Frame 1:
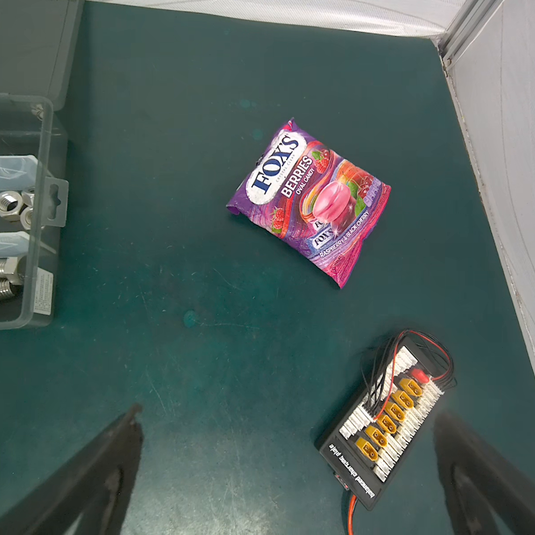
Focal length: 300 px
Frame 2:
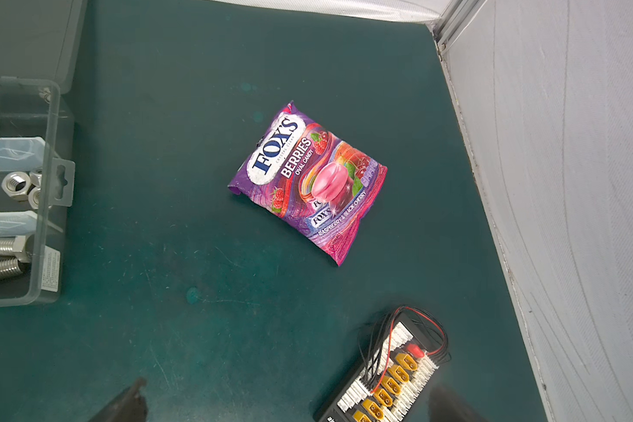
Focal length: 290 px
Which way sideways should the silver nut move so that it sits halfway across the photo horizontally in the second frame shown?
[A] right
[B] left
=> [A]
